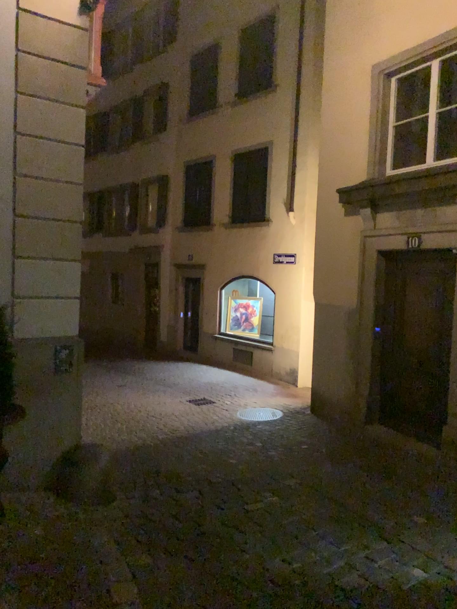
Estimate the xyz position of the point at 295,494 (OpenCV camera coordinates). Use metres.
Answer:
(0.58, 1.70, 4.38)

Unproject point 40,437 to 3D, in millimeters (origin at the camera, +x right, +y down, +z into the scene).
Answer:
(-1482, 1109, 4012)

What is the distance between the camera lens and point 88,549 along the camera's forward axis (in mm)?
3305

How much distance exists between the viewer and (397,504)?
4172 millimetres

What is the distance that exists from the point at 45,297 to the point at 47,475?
57.0 inches

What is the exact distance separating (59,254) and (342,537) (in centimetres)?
307

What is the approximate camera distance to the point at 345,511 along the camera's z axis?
13.3 ft

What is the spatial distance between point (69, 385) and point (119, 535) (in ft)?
4.27

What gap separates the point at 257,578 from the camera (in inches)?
121

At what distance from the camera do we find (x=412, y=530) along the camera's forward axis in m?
3.75

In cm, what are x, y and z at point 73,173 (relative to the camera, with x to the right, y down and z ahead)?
(-126, -102, 416)

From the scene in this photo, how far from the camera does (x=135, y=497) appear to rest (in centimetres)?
428

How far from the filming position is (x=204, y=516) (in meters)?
3.94

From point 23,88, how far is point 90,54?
2.13ft

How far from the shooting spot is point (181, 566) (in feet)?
10.4

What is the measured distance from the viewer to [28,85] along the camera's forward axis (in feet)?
12.8
